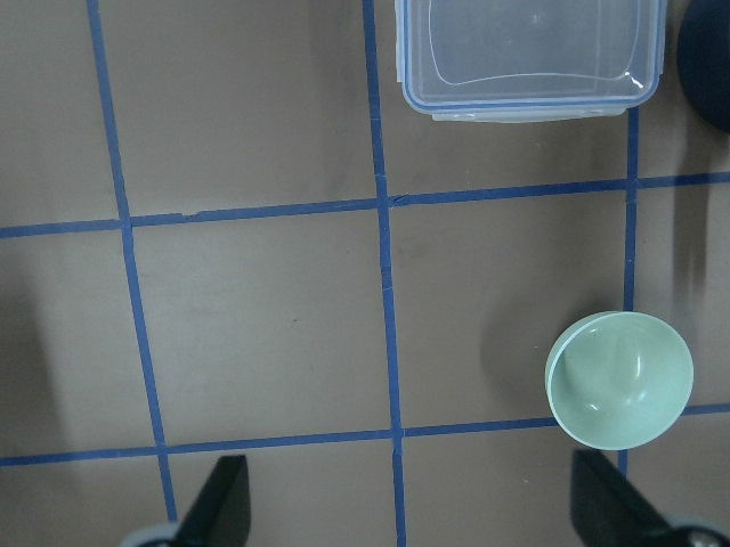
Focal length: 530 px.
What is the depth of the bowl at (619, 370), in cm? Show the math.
Actual span ≈ 13.0 cm
Edge pixels: (619, 311), (619, 449)
Span in pixels = 449 - 311 = 138 px
Depth = focal length × actual span / span in pixels = 530 × 13.0 / 138 = 49.9 cm
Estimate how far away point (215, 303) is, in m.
0.522
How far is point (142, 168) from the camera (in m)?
0.494
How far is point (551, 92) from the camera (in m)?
0.414
